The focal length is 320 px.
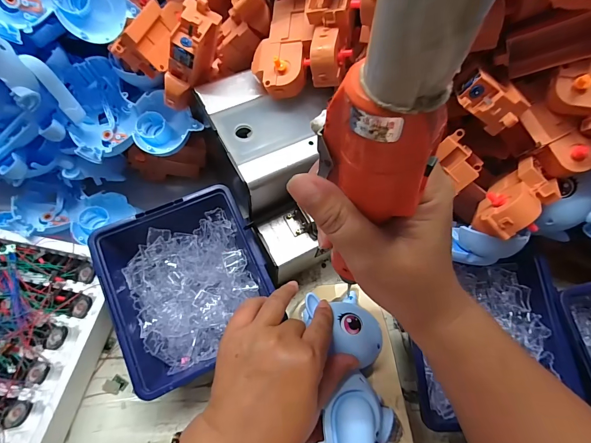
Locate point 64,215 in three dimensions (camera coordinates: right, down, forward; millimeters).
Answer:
(-274, -8, 378)

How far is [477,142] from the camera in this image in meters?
0.314

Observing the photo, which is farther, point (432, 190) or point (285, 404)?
point (285, 404)

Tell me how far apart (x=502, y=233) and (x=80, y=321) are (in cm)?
39.1

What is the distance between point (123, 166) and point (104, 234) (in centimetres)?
12.0

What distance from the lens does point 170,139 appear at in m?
0.356

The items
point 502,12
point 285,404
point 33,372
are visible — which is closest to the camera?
point 285,404

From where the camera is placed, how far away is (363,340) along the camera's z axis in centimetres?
27.8

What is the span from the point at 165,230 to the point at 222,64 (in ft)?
0.601

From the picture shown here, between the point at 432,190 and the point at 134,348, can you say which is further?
the point at 134,348

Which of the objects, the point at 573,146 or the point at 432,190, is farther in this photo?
the point at 573,146

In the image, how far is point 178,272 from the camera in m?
0.341

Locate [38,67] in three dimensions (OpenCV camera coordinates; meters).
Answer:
(-0.227, -0.136, 0.282)

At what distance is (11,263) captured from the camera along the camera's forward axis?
0.317 m

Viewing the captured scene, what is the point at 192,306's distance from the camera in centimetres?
33.2

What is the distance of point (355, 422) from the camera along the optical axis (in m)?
0.239

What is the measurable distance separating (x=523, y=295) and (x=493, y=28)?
252 millimetres

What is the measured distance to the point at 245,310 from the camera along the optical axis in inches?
9.93

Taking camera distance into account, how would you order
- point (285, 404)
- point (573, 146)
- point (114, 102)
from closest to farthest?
point (285, 404), point (573, 146), point (114, 102)

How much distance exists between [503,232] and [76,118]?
0.402m

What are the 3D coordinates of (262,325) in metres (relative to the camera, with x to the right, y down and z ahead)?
(-0.024, 0.076, 0.232)

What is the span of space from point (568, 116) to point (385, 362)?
0.262 m

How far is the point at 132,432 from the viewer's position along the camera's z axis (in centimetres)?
30.5
